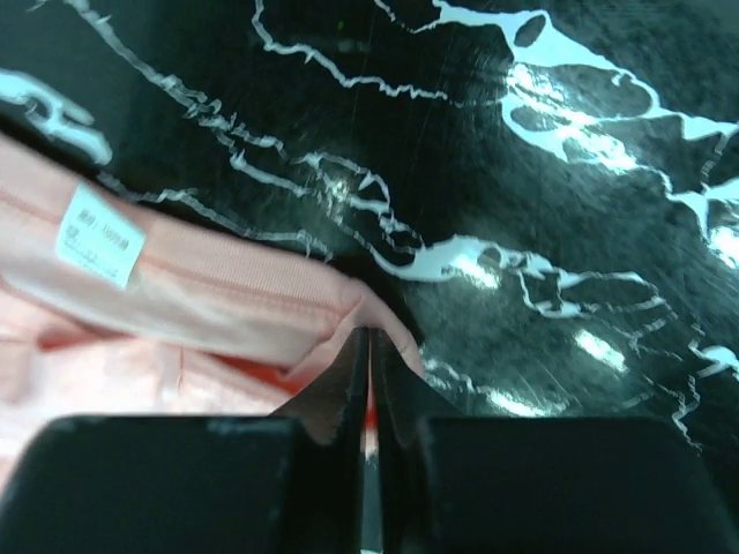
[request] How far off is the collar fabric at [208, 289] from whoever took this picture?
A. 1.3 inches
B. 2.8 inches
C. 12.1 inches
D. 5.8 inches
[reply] D
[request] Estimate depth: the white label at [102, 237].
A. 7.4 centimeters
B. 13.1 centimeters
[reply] B
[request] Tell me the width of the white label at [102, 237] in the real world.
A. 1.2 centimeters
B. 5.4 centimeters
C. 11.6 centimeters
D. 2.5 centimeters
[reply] D
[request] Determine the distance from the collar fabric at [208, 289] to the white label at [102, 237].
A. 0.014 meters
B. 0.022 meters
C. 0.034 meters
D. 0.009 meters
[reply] C
